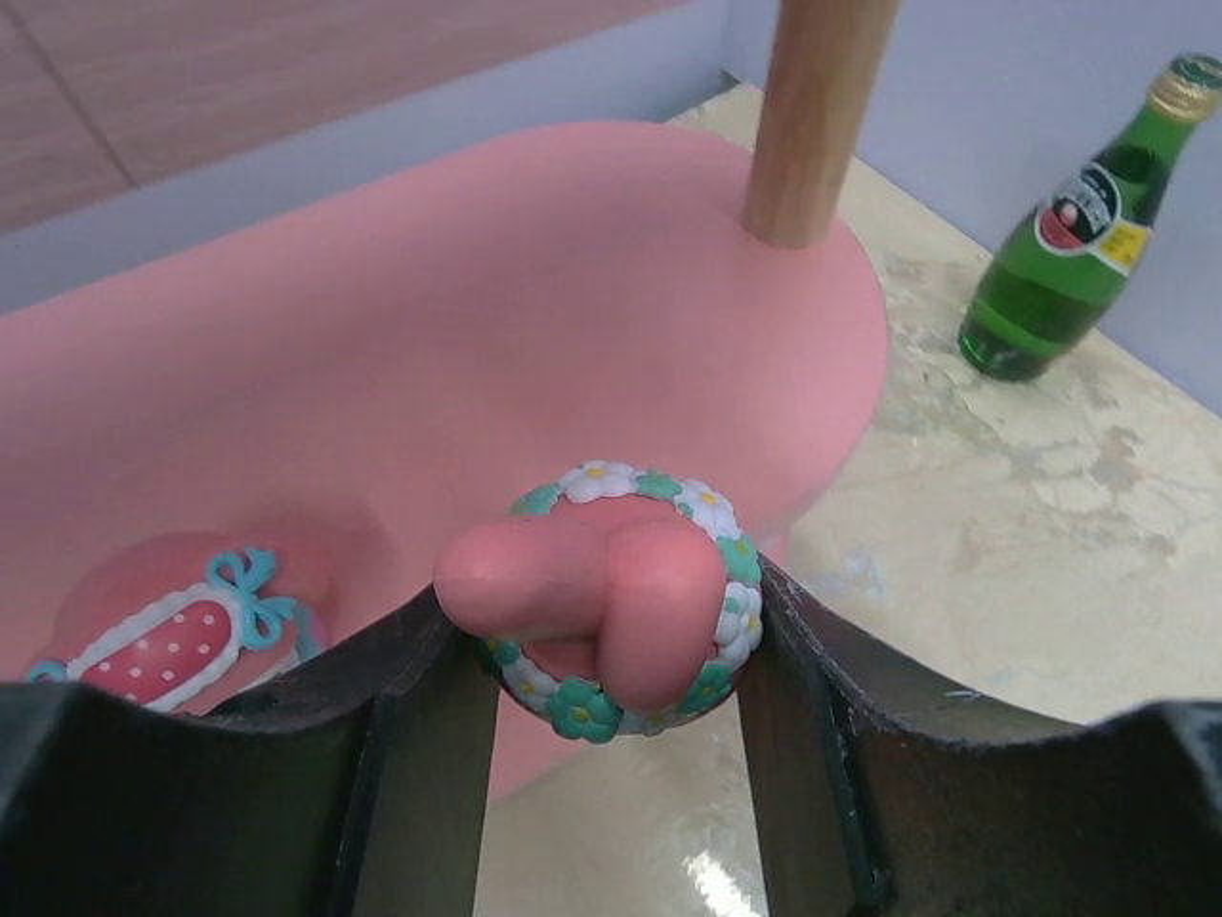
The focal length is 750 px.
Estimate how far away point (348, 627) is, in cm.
18.4
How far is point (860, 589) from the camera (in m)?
0.396
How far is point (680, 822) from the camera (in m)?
0.341
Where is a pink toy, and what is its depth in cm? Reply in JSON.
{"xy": [188, 619], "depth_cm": 13.2}
